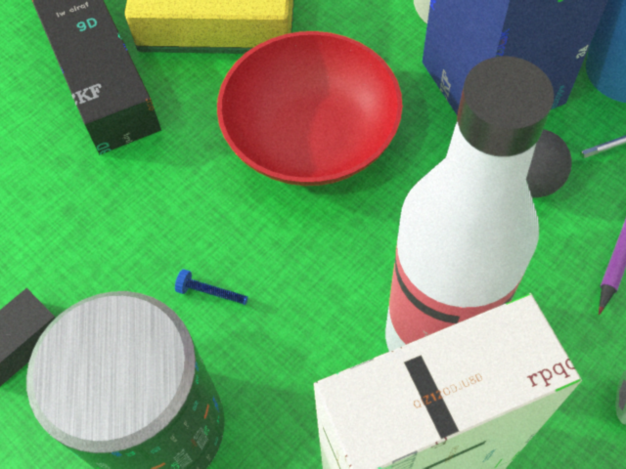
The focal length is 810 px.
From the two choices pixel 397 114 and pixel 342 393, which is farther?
pixel 397 114

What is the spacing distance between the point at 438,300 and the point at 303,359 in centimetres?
13.4

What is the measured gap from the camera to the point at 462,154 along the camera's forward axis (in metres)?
0.290

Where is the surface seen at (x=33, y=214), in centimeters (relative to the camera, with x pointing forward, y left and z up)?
(52.1, 17.8, 1.3)

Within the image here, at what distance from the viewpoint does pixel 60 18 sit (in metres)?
0.548

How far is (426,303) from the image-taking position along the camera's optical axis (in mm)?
368

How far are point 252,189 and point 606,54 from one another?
244 mm

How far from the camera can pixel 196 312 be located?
1.594ft

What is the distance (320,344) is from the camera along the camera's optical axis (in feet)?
1.555

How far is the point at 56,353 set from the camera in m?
0.360

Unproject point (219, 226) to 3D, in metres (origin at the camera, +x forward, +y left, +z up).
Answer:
(0.512, 0.059, 0.005)

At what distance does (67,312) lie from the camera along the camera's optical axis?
370 millimetres

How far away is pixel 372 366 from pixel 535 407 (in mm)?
64

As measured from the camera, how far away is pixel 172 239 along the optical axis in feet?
1.670

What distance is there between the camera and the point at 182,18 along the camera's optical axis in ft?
1.788

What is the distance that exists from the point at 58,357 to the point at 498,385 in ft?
0.629

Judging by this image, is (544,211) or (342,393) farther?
(544,211)

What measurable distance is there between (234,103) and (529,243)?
0.256m

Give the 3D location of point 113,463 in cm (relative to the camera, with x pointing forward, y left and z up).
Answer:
(36.3, 8.9, -10.2)

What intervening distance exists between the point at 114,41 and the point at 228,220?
0.469 feet
